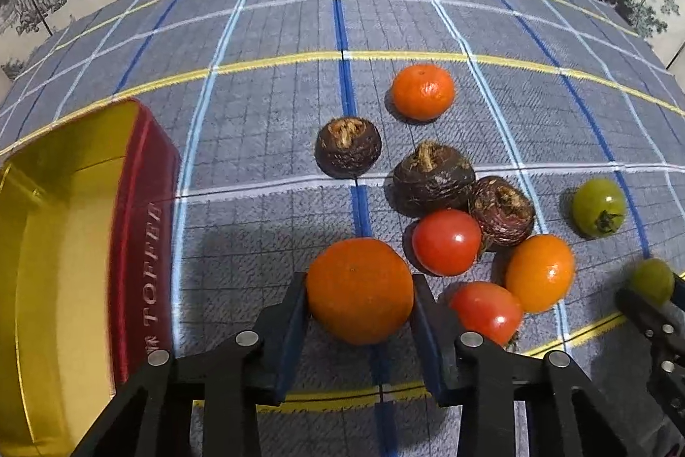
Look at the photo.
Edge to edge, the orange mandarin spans 0.037 meters.
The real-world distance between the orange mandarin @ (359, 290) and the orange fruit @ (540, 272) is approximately 0.083 meters.
